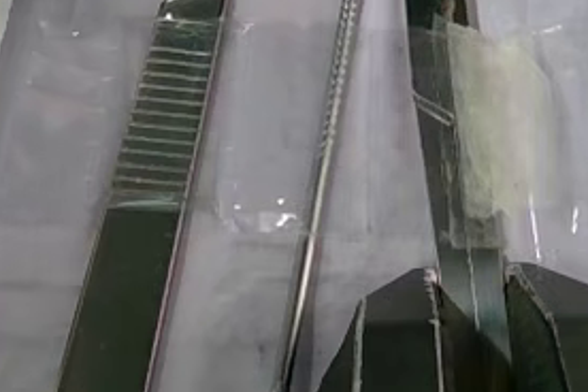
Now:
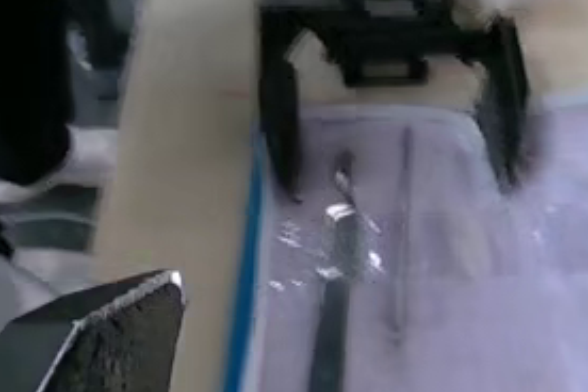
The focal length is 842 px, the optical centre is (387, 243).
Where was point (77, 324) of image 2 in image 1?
on the gripper
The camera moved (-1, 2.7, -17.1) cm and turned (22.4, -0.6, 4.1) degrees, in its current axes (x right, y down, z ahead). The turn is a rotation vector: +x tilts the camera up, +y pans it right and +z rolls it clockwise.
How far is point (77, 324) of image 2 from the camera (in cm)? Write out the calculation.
Same point in image 1: it moves with the camera, so can't triangulate
Depth by eye ≈ 7.1 cm
